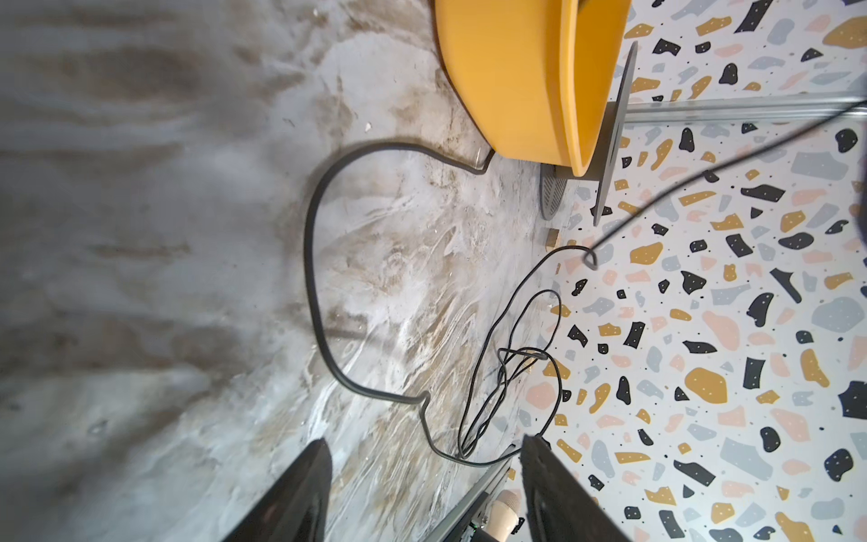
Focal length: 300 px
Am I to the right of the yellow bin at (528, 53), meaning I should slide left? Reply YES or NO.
NO

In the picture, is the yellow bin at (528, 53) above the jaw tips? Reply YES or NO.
YES

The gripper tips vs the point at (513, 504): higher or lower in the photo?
higher

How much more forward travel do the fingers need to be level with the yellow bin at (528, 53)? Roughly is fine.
9 centimeters

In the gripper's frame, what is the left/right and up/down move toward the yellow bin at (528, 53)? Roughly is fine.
4 centimeters right and 11 centimeters up

